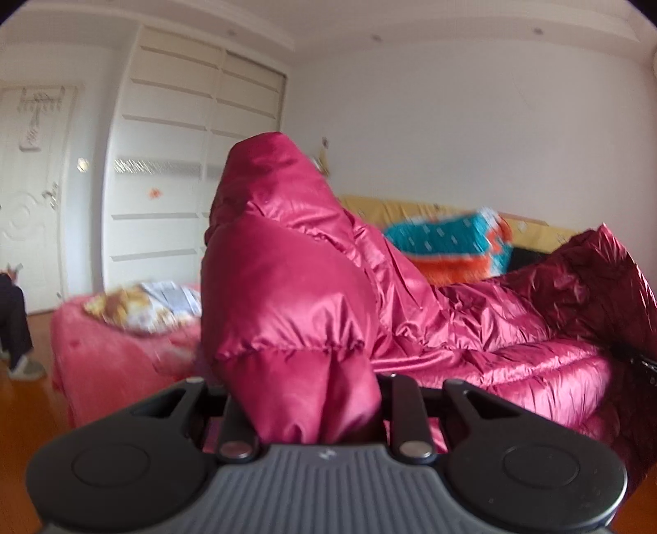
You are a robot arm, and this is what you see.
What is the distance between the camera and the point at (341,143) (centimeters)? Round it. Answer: 225
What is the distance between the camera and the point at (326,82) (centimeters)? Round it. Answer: 222
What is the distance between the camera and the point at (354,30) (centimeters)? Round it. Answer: 176
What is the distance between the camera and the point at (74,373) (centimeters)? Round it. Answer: 50
